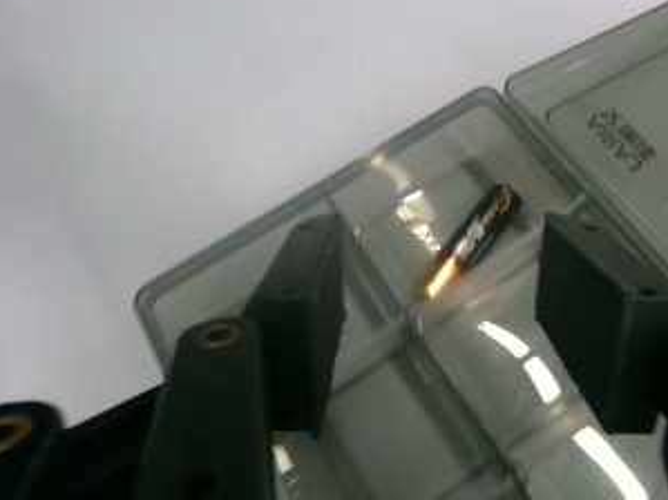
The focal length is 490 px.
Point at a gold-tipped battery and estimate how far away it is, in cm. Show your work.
Location: (474, 237)
Edges: (428, 296), (510, 190)
Span in the image = sqrt((510 - 428)^2 + (296 - 190)^2) = 134 px
Real span: about 5.0 cm
Depth = focal length * real span / span in the image = 490 * 5.0 / 134 = 18.3 cm
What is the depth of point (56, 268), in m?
0.189
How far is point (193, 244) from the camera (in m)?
0.189
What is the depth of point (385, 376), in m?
0.165
